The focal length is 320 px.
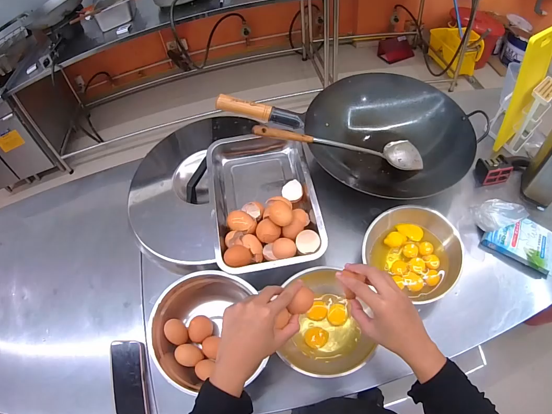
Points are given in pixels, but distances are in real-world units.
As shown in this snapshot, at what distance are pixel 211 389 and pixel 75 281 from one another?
0.53 m

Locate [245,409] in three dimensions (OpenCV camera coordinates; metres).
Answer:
(-0.050, 0.284, 0.388)

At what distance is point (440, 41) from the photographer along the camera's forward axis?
6.895 feet

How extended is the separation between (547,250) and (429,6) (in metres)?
2.50

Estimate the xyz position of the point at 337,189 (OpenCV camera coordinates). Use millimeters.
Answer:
(137, -40, 712)

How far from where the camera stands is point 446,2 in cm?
205.3

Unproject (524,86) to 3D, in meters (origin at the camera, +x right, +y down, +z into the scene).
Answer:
(0.588, -0.290, 0.562)

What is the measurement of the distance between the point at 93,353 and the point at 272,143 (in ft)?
2.10

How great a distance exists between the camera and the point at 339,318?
0.57 metres

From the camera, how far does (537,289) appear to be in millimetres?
524

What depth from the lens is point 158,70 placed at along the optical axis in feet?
7.76

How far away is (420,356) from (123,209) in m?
0.72

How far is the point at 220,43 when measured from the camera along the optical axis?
2.23 metres

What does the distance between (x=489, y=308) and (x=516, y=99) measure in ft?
1.61

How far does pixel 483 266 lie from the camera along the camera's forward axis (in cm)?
60.9

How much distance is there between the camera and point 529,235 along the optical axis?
22.56 inches

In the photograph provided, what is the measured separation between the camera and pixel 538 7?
1944mm

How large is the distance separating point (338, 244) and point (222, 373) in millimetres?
413
